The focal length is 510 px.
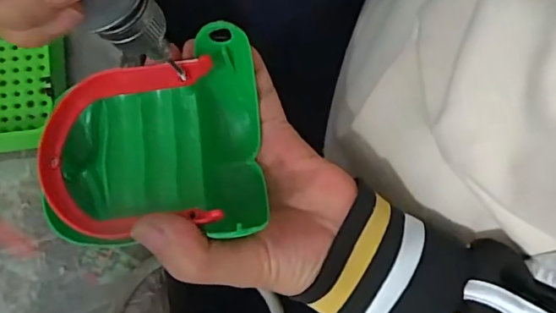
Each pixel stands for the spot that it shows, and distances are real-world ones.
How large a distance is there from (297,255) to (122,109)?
106 millimetres

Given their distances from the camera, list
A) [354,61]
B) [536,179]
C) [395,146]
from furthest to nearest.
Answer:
[354,61] > [395,146] > [536,179]

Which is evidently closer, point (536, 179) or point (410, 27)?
point (536, 179)

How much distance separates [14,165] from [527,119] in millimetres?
254

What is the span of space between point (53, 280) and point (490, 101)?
228mm

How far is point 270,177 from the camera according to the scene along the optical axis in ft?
0.835

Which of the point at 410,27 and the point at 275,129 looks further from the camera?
the point at 410,27

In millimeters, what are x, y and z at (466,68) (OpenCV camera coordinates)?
(80, -37, 214)

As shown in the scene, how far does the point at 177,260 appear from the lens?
0.648 ft

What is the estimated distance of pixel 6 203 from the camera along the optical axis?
27.1cm

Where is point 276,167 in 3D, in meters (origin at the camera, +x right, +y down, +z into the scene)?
(-0.001, 0.005, 0.254)

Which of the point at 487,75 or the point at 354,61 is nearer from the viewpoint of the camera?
the point at 487,75

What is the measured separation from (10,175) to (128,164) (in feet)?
0.283

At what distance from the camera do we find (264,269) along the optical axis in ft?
0.711

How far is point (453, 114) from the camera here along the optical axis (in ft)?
0.744

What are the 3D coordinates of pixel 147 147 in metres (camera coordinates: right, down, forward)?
(-0.061, -0.004, 0.236)

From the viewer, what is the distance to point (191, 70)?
22.6 cm

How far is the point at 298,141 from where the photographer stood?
0.256m

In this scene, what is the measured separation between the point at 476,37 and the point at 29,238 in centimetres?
23.8

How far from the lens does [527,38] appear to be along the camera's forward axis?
0.610 ft

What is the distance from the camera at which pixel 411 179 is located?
0.280m

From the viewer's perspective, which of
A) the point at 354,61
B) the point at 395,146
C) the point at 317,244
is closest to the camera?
the point at 317,244

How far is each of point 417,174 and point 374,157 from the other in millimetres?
26
